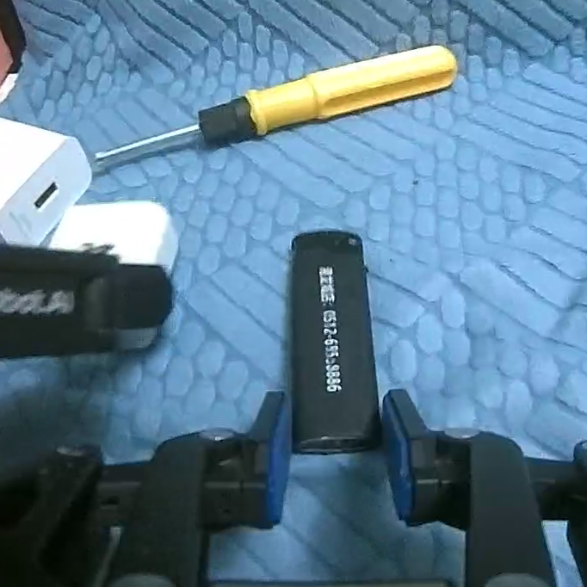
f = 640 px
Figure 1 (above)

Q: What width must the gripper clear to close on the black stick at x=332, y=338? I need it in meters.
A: Maybe 0.02 m.
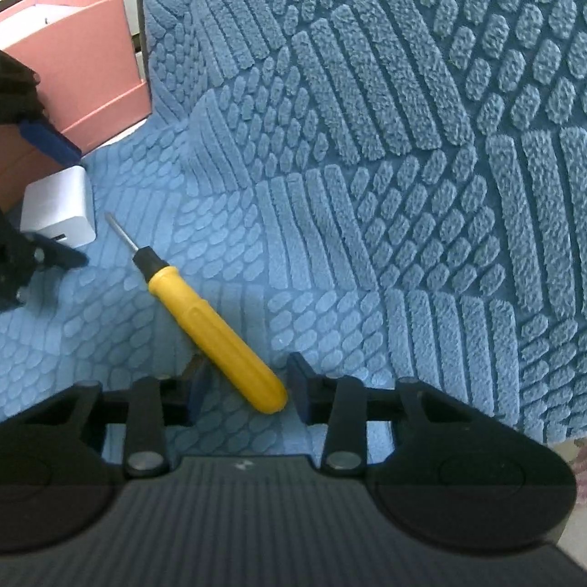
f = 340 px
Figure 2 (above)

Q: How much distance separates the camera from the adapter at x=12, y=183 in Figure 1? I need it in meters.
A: 0.23 m from the camera.
